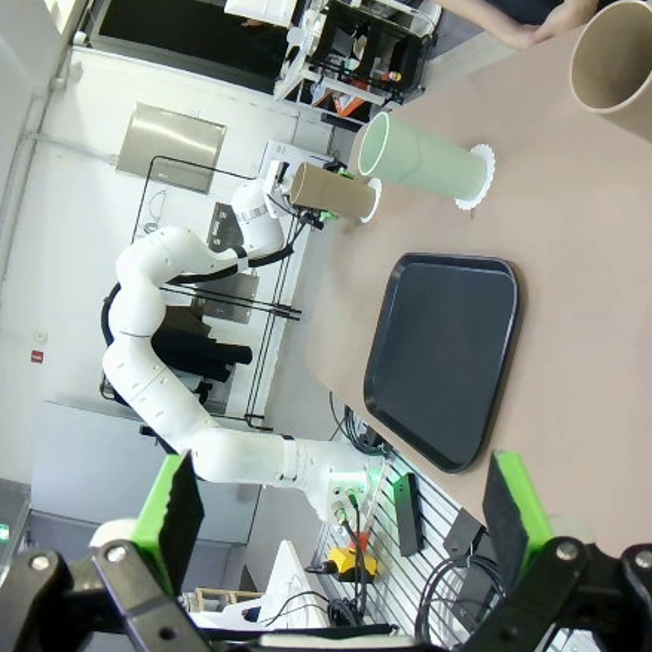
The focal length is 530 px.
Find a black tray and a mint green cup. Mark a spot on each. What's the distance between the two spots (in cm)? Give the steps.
Black tray: pixel (434, 379), depth ≈ 70.3 cm
Mint green cup: pixel (407, 156), depth ≈ 64.6 cm
Gap in the image plane ≈ 29.1 cm
Depth gap = 70.3 − 64.6 = 5.7 cm
Total distance = √(gap in the image plane² + depth gap²) = √(29.1² + 5.7²) = 29.7 cm
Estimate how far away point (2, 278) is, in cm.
405.9
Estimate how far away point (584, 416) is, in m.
0.445
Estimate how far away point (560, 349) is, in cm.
49.4
